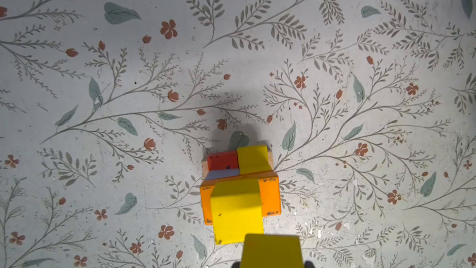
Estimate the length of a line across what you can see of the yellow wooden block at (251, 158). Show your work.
True size ≈ 3.0 cm
Edge pixels: (238, 161), (268, 156)
Size in pixels = √((268 − 238)² + (161 − 156)²) = 30 px
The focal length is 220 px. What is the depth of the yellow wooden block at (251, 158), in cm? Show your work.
Depth = focal length × true size ÷ size in pixels = 220 × 3.0 ÷ 30 = 22.0 cm
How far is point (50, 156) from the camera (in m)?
0.221
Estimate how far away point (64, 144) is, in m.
0.221
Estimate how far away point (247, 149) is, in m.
0.220
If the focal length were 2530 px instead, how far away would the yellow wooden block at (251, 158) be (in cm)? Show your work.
Depth = focal length × true size ÷ size in pixels = 2530 × 3.0 ÷ 30 = 253.0 cm
